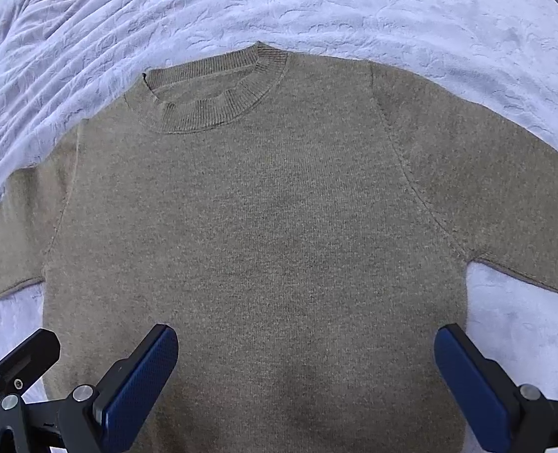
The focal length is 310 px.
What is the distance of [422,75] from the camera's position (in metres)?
0.247

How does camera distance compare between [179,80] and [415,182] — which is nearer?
[415,182]

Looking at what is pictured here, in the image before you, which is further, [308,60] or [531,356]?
[308,60]

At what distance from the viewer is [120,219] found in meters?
0.270

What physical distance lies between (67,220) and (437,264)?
0.368 meters

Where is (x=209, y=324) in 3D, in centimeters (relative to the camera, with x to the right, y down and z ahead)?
(-5.5, 7.5, 22.5)

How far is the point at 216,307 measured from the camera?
22.8 centimetres

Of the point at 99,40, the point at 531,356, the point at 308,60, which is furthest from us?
the point at 99,40

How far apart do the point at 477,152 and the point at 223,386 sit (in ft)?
0.926

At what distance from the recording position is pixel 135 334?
0.235m

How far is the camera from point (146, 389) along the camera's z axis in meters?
0.085

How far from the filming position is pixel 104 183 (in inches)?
11.21

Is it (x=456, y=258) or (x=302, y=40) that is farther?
(x=302, y=40)

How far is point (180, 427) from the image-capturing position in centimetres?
20.1

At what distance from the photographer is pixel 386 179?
230 millimetres

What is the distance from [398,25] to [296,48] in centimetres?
12.0

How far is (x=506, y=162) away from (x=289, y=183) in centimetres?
19.3

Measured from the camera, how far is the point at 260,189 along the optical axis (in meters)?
0.248

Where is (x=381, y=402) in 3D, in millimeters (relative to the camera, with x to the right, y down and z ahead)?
(70, 124, 180)

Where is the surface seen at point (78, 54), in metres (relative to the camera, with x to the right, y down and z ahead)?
(-0.323, -0.273, 0.350)

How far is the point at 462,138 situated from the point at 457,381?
21.6 cm

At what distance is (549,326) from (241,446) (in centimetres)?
27.4

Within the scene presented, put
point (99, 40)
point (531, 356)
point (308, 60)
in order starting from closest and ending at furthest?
point (531, 356), point (308, 60), point (99, 40)
